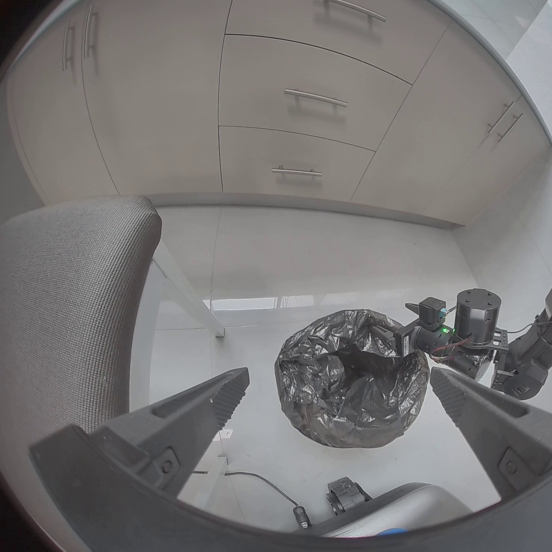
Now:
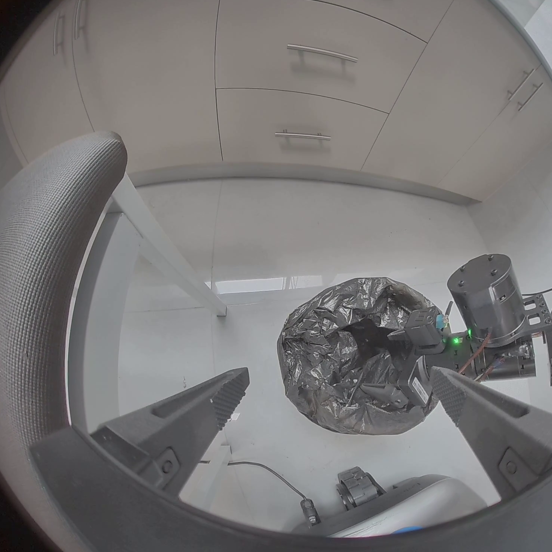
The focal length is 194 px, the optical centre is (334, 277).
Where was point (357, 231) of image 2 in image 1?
[345, 258]
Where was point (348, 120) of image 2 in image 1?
[338, 158]
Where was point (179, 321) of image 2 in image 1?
[181, 340]
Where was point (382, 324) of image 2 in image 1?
[365, 349]
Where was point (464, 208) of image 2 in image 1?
[449, 232]
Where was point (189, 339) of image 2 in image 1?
[190, 358]
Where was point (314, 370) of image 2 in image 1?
[307, 387]
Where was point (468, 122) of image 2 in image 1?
[449, 156]
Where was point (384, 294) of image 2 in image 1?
[365, 324]
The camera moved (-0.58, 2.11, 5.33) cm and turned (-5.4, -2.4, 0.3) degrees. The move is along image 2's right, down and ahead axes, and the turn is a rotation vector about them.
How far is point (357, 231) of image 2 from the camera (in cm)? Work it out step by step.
In image 1: (345, 258)
Lens distortion: small
Without the rotation = (345, 258) rotated by (5.4, 2.4, -0.3) degrees = (353, 239)
Parallax in y = 239 - 231 = 8 px, too small to triangulate
Estimated depth ~ 65.7 cm
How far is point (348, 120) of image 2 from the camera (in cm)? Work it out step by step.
In image 1: (338, 158)
Lens distortion: too large to triangulate
Estimated depth ~ 43.9 cm
